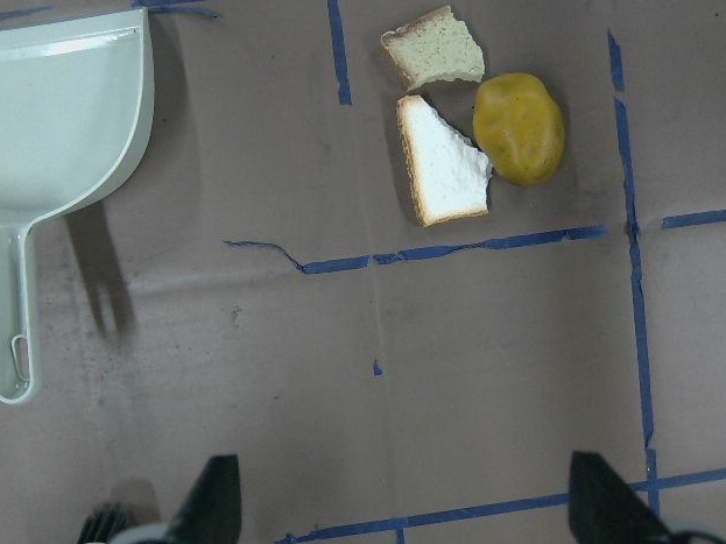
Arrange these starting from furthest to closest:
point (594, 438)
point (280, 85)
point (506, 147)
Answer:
point (594, 438) > point (280, 85) > point (506, 147)

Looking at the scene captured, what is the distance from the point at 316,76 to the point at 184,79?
4.32 inches

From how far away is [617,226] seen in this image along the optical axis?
479 mm

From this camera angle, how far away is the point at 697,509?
50.3cm

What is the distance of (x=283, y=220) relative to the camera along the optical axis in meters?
0.466

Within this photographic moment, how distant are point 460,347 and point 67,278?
0.345 m

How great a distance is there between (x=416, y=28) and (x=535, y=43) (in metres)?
0.106

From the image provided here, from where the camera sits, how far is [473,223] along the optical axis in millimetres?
473

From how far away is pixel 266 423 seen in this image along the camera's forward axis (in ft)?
1.571

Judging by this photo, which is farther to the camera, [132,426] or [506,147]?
[132,426]

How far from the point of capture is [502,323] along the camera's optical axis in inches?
18.95

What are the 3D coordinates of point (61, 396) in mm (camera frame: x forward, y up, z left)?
(469, -108, 262)

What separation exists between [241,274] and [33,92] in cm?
22.7

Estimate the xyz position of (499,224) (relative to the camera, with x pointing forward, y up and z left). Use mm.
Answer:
(474, 42, -119)

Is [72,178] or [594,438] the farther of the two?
[594,438]

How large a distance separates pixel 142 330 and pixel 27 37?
0.258 metres

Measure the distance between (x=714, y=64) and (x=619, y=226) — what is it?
0.537 ft

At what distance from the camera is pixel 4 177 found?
1.479 ft

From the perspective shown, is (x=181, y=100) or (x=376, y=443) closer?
(x=181, y=100)

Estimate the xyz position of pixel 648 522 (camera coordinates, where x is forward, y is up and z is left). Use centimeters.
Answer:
(11.1, -5.2, -5.9)

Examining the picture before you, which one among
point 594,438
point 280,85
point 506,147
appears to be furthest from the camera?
point 594,438

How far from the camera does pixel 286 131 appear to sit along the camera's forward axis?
460 mm

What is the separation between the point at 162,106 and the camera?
45.3 centimetres
